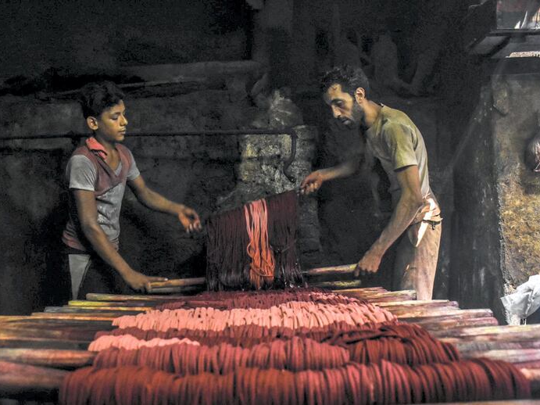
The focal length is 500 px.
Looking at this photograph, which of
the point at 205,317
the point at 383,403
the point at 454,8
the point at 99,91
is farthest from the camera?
the point at 454,8

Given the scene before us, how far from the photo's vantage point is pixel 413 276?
380 centimetres

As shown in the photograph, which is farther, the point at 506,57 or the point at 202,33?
the point at 202,33

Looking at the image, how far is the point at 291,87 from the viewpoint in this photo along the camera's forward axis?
4.90 m

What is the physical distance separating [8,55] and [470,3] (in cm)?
441

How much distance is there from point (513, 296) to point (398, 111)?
157 centimetres

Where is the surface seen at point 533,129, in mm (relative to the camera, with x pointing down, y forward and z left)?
(-581, 4043, -2093)

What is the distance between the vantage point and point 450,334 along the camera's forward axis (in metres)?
1.95

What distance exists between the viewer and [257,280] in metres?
3.34

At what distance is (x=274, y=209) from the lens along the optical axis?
3632 mm

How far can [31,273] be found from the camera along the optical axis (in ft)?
15.1

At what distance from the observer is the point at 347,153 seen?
4.77 meters

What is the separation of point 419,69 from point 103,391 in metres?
4.35

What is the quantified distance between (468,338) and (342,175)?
232 cm

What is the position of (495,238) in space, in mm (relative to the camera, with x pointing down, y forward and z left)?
(293, 4094, -1814)

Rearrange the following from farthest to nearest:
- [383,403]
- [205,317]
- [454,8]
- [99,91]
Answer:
[454,8], [99,91], [205,317], [383,403]

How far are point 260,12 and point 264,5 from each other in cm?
7

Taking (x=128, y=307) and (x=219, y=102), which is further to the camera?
(x=219, y=102)

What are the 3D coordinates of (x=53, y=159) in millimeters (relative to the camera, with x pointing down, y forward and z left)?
(-401, 4692, 2038)

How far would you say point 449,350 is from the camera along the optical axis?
1.66 metres

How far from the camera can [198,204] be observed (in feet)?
15.6

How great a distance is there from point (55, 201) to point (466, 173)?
3.79 metres
